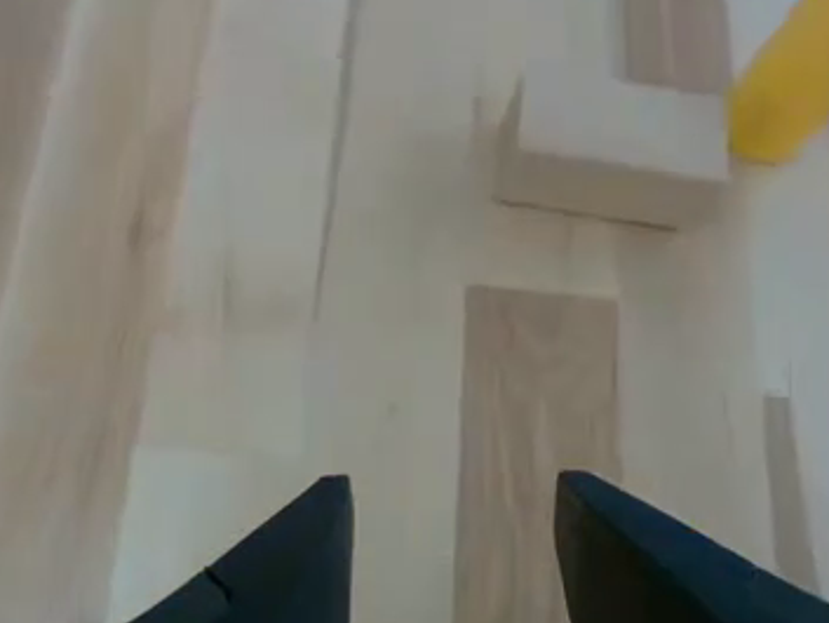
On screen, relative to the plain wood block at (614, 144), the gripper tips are lower.
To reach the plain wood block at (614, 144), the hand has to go right.
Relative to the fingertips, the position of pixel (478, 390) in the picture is higher.
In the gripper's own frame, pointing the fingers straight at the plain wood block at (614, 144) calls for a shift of 5 cm right and 4 cm up.
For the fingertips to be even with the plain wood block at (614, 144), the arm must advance 13 cm.
